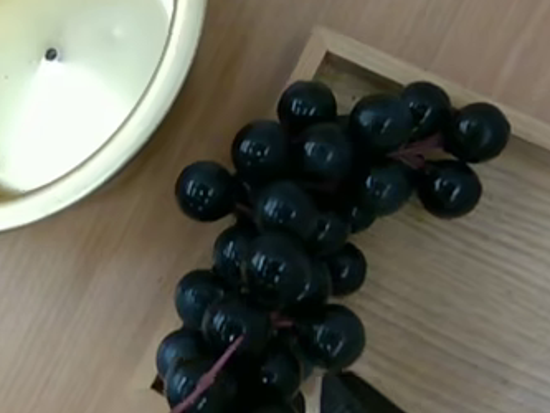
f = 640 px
- how far away is point (227, 395) from the camera in this shot
Round it. Spell it out.
- eighteen centimetres
- how far point (142, 142) from point (142, 225)
Round it. Spell it out.
- eight centimetres
- need distance point (227, 395) to point (455, 357)
Round it. Spell it out.
- ten centimetres
- What's the camera depth reading for point (60, 294)? Round it. Spell it out.
- twenty-seven centimetres
